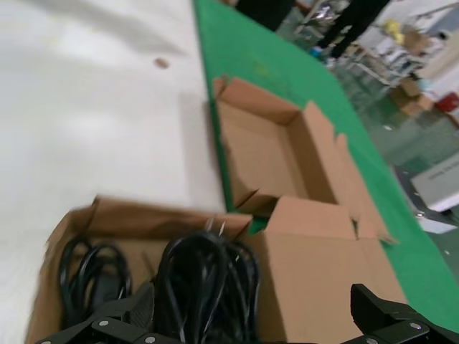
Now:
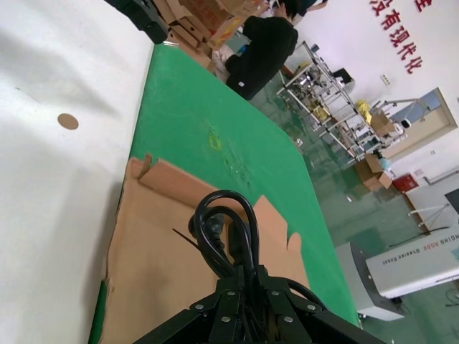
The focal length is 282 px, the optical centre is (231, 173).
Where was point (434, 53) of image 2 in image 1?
out of view
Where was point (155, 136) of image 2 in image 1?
[218, 68]
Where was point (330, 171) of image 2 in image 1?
[363, 105]
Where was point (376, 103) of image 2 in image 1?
[407, 19]
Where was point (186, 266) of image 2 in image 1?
[266, 153]
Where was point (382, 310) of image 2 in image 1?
[433, 222]
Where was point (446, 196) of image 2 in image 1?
out of view
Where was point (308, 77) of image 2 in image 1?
[327, 8]
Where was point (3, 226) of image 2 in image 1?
[155, 126]
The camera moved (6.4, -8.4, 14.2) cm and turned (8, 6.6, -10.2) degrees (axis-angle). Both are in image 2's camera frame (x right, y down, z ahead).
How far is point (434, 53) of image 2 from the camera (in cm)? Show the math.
Match in image 1: out of view, so can't triangulate
Estimated depth ≈ 494.8 cm
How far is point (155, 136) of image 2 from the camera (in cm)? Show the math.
Match in image 1: (218, 68)
Lens distortion: small
With the camera's turn undone = (218, 68) rotated by (-8, -6.6, 10.2) degrees = (201, 107)
Parallax in x = 201 − 155 = 46 px
Pixels from centre = 201 − 231 = -30 px
Depth = (focal length × move right − pixels from centre × move ahead) / parallax = (282 × 6.4 − (-30) × 14.2) / 46 = (1804.8 − (-426)) / 46 = 2230.8 / 46 = 48.5 cm
